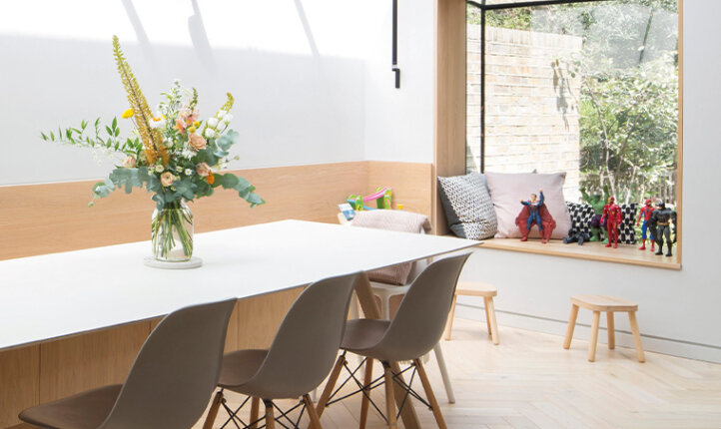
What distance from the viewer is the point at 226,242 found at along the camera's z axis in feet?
11.0

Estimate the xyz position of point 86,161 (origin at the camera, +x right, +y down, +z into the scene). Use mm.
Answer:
(-1403, -273, 3996)

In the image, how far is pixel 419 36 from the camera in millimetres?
5492

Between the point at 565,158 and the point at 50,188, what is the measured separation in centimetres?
346

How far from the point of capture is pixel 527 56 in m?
5.63

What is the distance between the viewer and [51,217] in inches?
148

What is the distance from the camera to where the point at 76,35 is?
390 cm

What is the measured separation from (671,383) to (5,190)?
3412mm

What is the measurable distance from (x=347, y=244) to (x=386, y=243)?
0.57ft

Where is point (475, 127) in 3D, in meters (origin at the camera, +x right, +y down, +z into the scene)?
(0.86, -0.65, 5.81)

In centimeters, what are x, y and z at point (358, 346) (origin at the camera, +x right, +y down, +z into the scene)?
(-1, 49, 291)

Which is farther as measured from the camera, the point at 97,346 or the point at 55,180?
the point at 55,180

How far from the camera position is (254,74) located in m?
4.91

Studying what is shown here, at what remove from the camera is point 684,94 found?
440 centimetres

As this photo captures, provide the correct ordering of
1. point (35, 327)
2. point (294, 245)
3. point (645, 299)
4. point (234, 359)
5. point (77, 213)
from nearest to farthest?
1. point (35, 327)
2. point (234, 359)
3. point (294, 245)
4. point (77, 213)
5. point (645, 299)

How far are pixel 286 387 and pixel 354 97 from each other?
3575 mm

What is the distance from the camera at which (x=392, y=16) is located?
18.2 ft

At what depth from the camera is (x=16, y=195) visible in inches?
143

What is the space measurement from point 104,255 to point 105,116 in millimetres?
1291

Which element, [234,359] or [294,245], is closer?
[234,359]

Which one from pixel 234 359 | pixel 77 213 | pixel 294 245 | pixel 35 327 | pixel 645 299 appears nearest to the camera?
pixel 35 327

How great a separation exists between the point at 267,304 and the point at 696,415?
214cm

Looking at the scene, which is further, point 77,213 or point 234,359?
point 77,213
